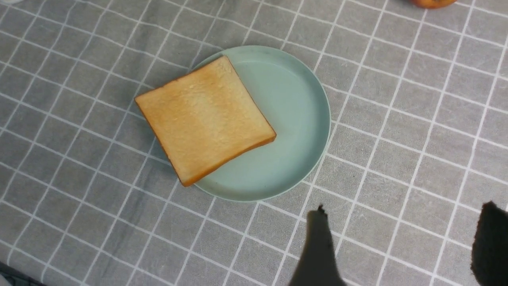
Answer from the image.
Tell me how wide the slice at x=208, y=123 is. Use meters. Probably around 0.11 m.
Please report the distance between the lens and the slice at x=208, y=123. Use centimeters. Roughly 40 cm from the viewpoint.
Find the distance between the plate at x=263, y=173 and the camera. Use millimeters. Estimated at 408 mm.
